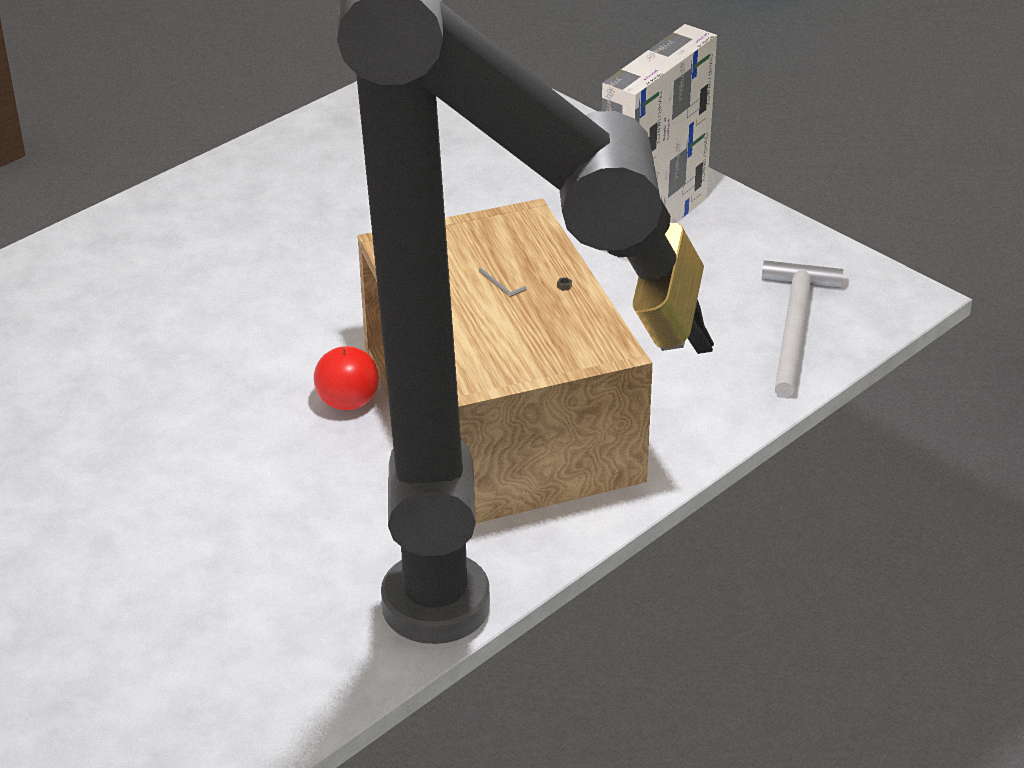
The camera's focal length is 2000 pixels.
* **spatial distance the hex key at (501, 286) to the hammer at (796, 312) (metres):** 0.5
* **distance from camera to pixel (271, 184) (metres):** 3.0
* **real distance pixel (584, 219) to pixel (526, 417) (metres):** 0.5
